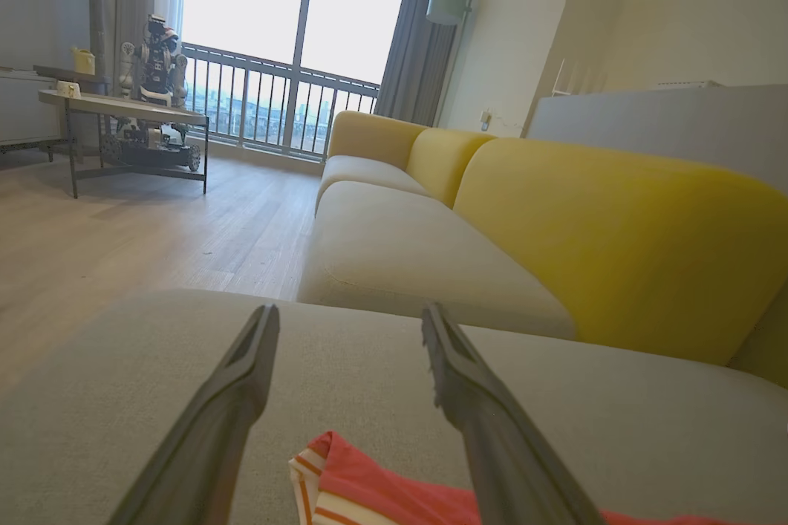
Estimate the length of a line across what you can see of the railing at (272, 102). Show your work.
Physical size: about 83.0 cm
Endpoints: (263, 148), (281, 63)
Size in pixels = sqrt((281 - 263)^2 + (148 - 63)^2) = 87 px
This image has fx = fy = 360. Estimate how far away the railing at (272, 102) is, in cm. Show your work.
Depth = focal length * physical size / size in pixels = 360 * 83.0 / 87 = 343.4 cm
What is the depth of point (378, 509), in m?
0.212
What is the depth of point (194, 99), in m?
3.631
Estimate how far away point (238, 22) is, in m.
3.394
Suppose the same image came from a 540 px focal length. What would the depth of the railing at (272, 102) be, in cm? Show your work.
Depth = focal length * physical size / size in pixels = 540 * 83.0 / 87 = 515.2 cm
